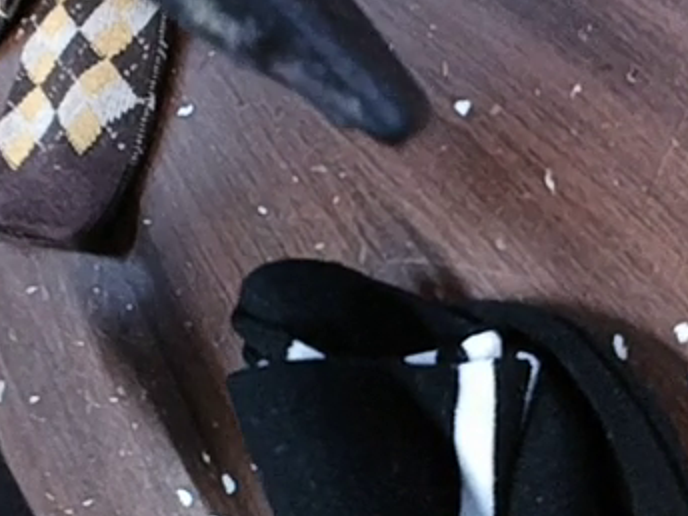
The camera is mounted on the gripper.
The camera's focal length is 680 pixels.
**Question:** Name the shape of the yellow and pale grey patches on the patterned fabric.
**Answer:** Diamonds

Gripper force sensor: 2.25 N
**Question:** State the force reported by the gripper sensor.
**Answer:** The gripper force sensor reads 2.25 N.

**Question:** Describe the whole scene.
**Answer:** A brown wood-grain surface is scattered with small white flecks. A dark piece of fabric with a yellow and grey argyle pattern lies at the upper left, and folded black fabric with a white stripe lies at the lower right. A blurry dark object with a rounded tip reaches in from the top.

**Question:** The spot at (467, 503) — depth (cm)?
**Answer:** 8.3

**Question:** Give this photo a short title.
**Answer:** Clothing on a speckled wooden surface

**Question:** The spot at (467, 503) to the argyle sock at (69, 81), how far (cm)?
**Answer:** 16.2

